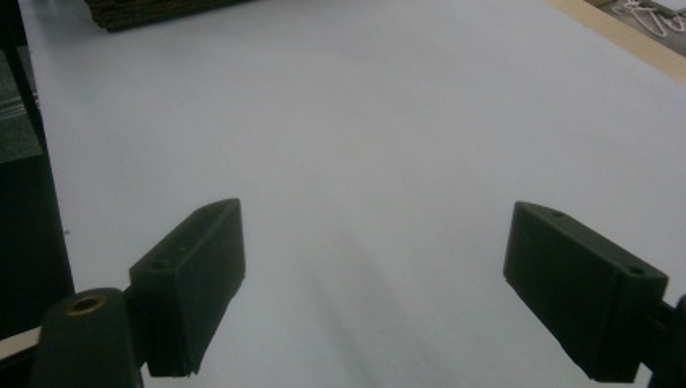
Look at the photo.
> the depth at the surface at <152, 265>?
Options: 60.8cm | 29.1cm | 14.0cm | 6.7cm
6.7cm
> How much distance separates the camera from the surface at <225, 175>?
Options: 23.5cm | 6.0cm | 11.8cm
23.5cm
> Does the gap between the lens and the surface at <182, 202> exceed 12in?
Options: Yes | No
No
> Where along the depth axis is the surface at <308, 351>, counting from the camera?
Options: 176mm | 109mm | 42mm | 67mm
176mm
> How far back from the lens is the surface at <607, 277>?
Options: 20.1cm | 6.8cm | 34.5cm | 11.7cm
6.8cm
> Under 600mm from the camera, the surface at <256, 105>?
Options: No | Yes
Yes
